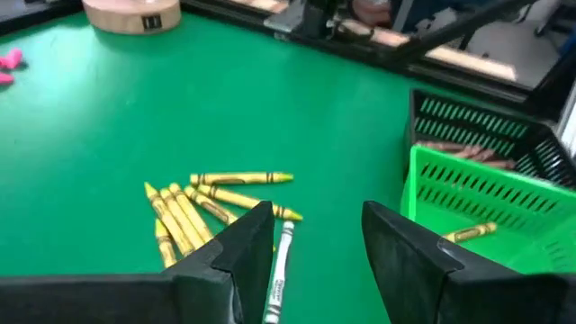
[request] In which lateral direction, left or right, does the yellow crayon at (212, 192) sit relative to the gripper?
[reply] left
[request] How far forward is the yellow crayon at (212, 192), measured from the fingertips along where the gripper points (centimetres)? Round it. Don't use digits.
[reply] fourteen centimetres
